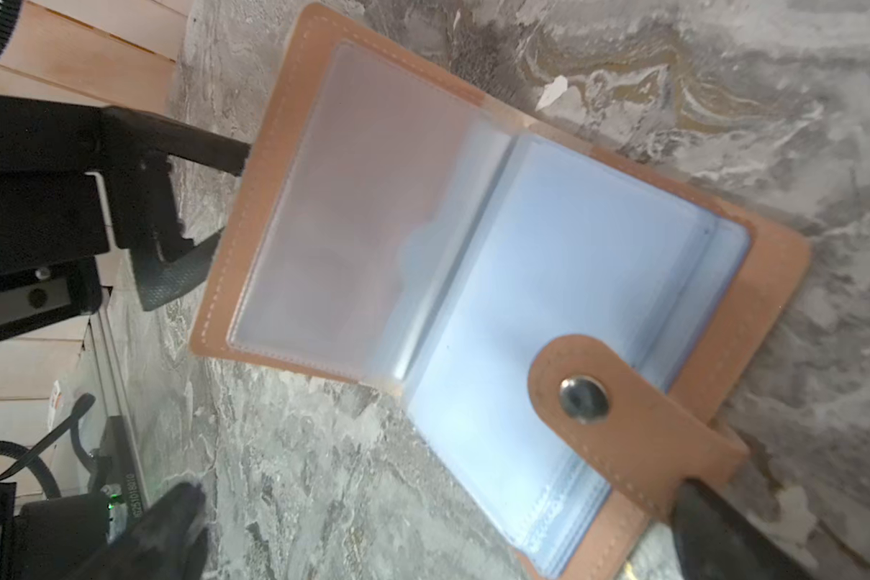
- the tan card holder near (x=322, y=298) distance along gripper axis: 5.8 centimeters
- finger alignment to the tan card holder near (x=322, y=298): Left by 3.6 centimeters, up by 0.8 centimeters
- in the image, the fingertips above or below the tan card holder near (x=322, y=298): Below
